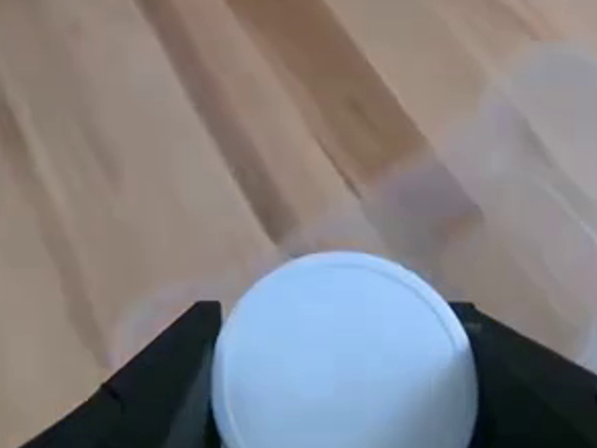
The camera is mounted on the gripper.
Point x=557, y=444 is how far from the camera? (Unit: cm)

About 6.8 centimeters.

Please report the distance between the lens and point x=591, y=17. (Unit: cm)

The depth is 32.2 centimeters.

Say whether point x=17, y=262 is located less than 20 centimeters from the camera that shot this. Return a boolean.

False

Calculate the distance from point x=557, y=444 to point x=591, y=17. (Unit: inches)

Roughly 12.0 inches in a straight line.

